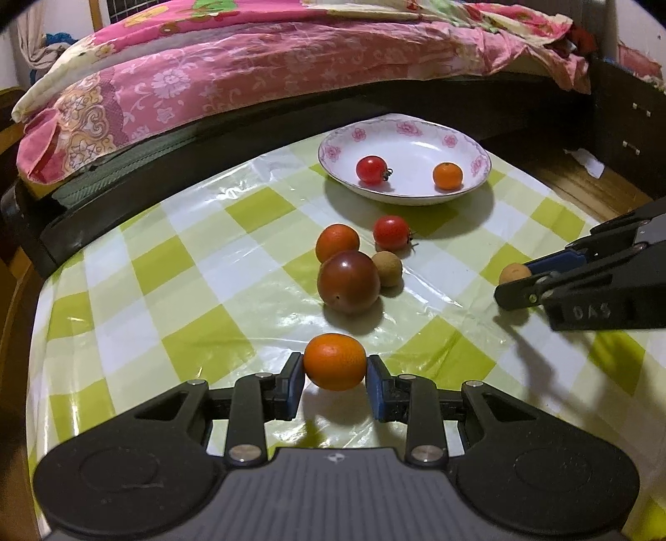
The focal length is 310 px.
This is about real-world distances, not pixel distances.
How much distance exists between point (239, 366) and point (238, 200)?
189 millimetres

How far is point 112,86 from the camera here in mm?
222

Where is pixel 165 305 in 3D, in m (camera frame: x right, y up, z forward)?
(-0.136, -0.014, 0.223)

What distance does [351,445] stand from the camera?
0.507 feet

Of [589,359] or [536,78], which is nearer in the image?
[589,359]

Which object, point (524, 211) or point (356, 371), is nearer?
point (356, 371)

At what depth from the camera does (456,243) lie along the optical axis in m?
0.251

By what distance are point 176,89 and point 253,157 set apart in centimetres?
13.4

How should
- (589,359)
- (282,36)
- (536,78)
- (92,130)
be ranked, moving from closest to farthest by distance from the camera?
(589,359) < (92,130) < (282,36) < (536,78)

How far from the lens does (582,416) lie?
14.2 cm

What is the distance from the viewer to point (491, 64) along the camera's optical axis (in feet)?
1.498

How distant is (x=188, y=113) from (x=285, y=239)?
19.9 cm

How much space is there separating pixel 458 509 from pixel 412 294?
186mm

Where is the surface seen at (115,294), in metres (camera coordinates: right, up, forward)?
(-0.199, -0.006, 0.231)

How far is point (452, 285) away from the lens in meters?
0.223

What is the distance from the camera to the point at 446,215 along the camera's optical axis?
0.274 meters

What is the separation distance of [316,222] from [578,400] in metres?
0.260

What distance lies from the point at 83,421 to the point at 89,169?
282mm

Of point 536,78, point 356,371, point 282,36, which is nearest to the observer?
point 356,371

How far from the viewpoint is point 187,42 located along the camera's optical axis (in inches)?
10.08

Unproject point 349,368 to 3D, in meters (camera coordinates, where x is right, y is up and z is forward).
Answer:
(0.007, -0.038, 0.142)

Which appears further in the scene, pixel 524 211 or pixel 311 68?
pixel 311 68

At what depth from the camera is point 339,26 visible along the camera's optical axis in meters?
0.324
